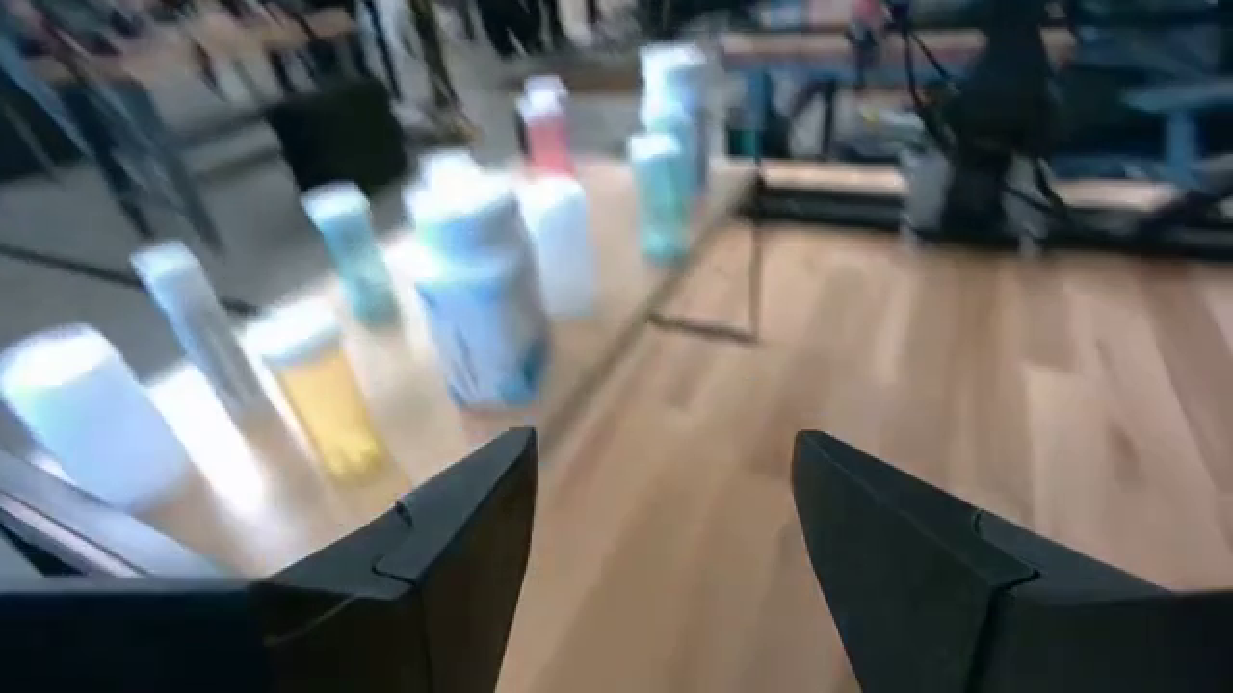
Q: A curtain is raised over the photo from its bottom edge. Which of the white cylinder near (74, 393) or the bottle near (164, 262) gets covered first?
A: the white cylinder
Q: When handing tools across in bottom-to-top image order, which of the bottle near (164, 262) or the white cylinder near (74, 393) passes over first?
A: the white cylinder
